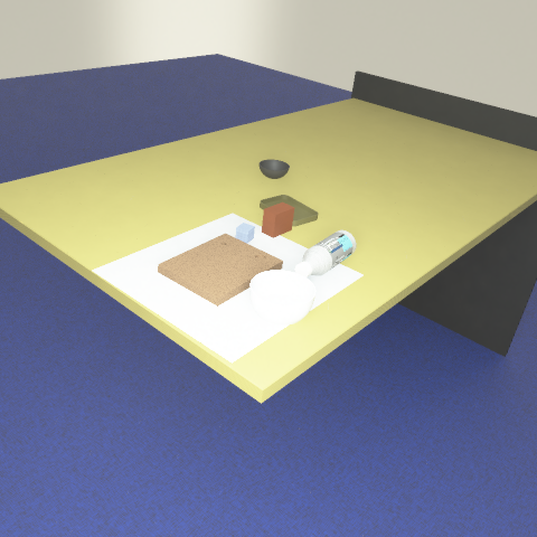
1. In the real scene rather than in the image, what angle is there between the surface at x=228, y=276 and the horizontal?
Approximately 0 deg
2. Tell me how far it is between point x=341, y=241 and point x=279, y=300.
Approximately 20.5 centimetres
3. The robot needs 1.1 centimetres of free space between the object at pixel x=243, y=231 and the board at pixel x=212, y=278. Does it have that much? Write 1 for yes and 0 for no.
1
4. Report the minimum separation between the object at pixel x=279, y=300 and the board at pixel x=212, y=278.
Approximately 2.9 centimetres
